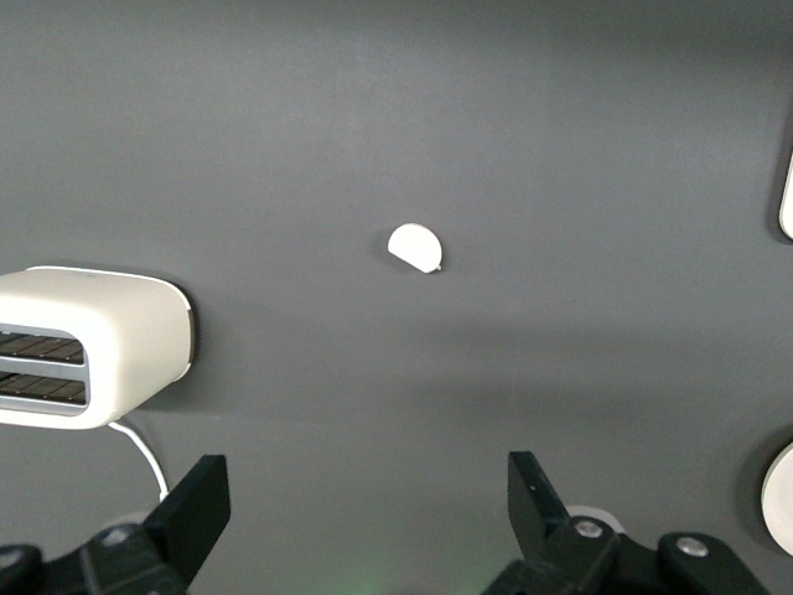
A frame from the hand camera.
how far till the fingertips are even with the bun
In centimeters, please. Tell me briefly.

38.2 centimetres along the approach axis.

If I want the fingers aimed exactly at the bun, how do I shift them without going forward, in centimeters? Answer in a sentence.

It needs 2.9 centimetres to the right and 9.0 centimetres up.

